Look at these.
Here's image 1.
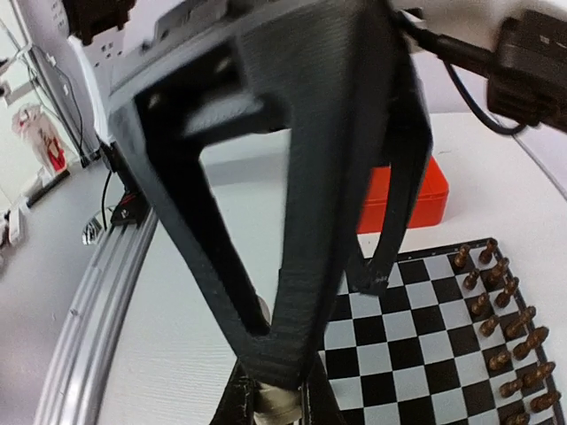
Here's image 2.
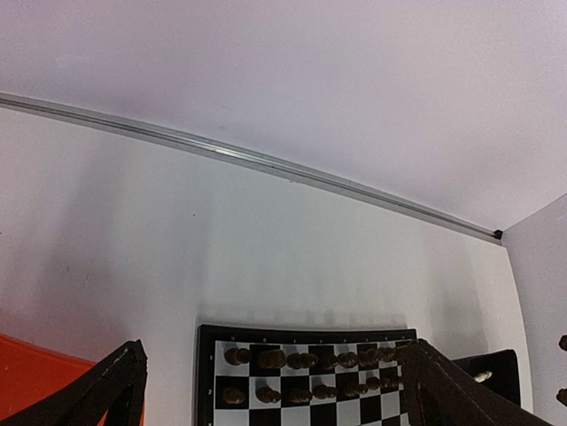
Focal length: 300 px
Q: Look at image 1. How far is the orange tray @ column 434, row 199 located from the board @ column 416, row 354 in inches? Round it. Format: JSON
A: {"estimate_in": 8}
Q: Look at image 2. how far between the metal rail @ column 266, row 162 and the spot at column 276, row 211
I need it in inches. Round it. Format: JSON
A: {"estimate_in": 3}
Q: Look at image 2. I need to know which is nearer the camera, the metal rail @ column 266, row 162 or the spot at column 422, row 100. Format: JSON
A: {"estimate": "spot at column 422, row 100"}
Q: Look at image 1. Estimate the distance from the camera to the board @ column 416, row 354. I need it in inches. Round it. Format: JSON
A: {"estimate_in": 10}
